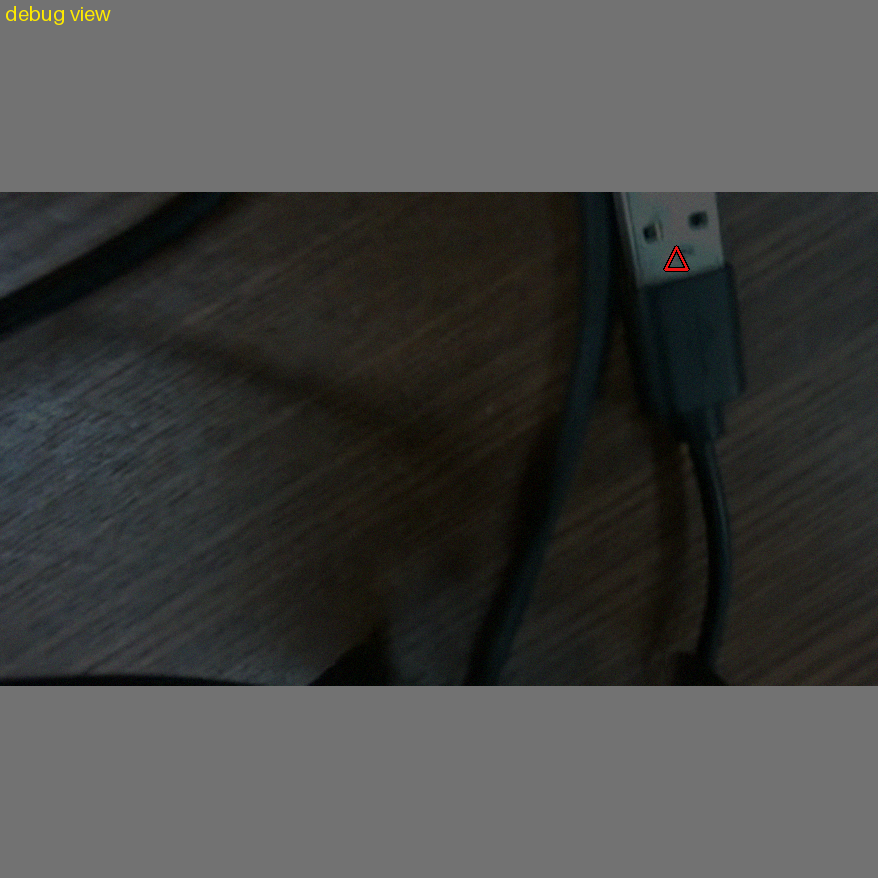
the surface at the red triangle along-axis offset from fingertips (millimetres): 15
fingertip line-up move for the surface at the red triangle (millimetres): 19 right, 56 up
